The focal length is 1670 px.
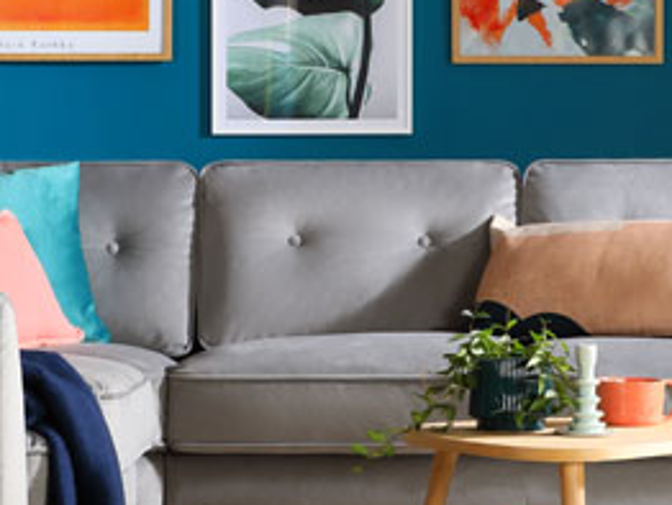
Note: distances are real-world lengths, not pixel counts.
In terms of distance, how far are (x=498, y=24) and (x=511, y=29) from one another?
0.04 m

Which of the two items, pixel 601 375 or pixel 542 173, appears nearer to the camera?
pixel 601 375

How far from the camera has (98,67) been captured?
448 centimetres

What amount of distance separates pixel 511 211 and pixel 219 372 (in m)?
0.95

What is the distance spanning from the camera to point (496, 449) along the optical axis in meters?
2.25

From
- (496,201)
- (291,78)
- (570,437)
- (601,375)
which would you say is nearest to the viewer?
(570,437)

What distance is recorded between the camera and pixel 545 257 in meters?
3.56

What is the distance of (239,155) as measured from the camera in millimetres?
4516

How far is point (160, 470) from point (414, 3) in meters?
1.79

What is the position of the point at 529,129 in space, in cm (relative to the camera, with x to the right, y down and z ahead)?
(52, -33, 452)

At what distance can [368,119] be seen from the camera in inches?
177

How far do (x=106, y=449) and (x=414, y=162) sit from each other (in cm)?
168

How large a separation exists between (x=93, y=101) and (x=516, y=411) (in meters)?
2.37

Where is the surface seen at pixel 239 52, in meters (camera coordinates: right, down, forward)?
(-0.26, -0.53, 4.49)

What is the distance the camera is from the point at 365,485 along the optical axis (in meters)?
3.17

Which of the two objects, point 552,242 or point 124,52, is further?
point 124,52

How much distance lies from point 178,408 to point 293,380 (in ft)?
0.76

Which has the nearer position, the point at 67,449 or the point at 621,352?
the point at 67,449

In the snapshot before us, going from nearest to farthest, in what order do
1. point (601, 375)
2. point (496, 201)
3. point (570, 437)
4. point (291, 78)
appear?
point (570, 437), point (601, 375), point (496, 201), point (291, 78)

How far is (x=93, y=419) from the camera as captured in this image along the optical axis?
7.77 ft

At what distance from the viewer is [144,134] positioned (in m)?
4.49

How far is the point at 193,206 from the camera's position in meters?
3.84

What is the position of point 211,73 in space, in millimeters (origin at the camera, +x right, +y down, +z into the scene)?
(-333, -478, 4484)
